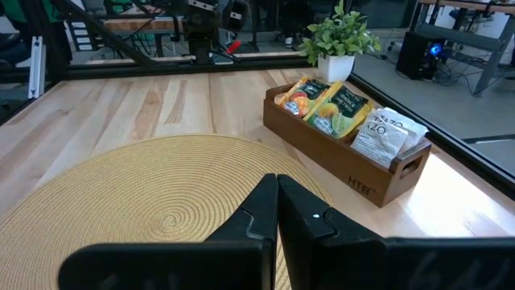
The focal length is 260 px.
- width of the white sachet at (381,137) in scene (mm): 49
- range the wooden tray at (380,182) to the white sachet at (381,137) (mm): 51
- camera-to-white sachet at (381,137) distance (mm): 292
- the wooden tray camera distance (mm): 294
